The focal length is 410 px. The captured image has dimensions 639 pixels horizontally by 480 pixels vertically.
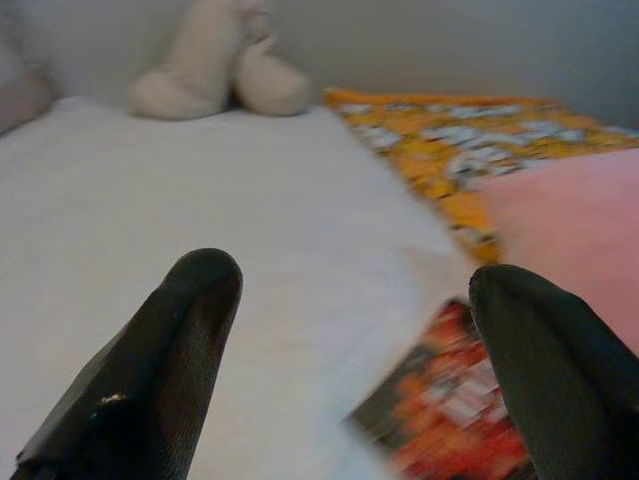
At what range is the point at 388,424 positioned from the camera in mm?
300

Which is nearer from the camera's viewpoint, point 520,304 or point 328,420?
point 520,304

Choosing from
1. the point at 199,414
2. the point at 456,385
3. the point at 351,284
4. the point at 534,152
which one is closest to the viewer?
the point at 199,414

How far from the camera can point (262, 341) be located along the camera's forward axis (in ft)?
1.230

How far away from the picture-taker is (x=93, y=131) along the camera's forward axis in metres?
0.871

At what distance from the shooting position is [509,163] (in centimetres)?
80.0

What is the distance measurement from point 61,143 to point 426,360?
2.749 feet

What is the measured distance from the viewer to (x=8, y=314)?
15.09 inches

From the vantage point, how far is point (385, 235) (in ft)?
1.842

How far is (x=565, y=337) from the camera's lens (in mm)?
68

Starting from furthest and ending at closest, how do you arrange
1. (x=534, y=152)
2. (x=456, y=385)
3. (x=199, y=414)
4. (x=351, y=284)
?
1. (x=534, y=152)
2. (x=351, y=284)
3. (x=456, y=385)
4. (x=199, y=414)

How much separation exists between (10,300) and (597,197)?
558mm

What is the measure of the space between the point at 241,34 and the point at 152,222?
638 mm

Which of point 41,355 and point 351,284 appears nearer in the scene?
point 41,355

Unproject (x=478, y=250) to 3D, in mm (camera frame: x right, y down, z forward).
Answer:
(193, 13, 510)

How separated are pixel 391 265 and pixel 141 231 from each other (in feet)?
1.076

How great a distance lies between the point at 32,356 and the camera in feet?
1.124

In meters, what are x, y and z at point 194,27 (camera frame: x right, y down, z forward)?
(-0.315, -0.512, 0.967)

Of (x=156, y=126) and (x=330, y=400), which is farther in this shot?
(x=156, y=126)

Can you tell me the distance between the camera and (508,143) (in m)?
0.915

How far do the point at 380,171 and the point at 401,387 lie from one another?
0.517 m

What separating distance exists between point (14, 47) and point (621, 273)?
4.010ft

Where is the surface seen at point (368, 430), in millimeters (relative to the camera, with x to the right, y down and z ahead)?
(32, 141, 301)
